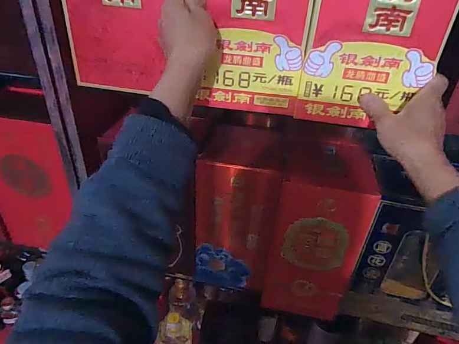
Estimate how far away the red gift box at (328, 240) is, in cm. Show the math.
Opposite edges: (343, 138), (307, 315)
Physical span ≈ 30.2 cm
Apparent span = √((343 − 307)² + (315 − 138)²) = 181 px
Focal length ≈ 340 px
Distance from the camera = focal length × physical span ÷ apparent span = 340 × 30.2 ÷ 181 = 56.7 cm
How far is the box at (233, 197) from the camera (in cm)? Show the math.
Opposite edges: (270, 129), (248, 287)
Physical span ≈ 28.5 cm
Apparent span = √((270 − 248)² + (287 − 129)²) = 160 px
Distance from the camera = focal length × physical span ÷ apparent span = 340 × 28.5 ÷ 160 = 60.6 cm
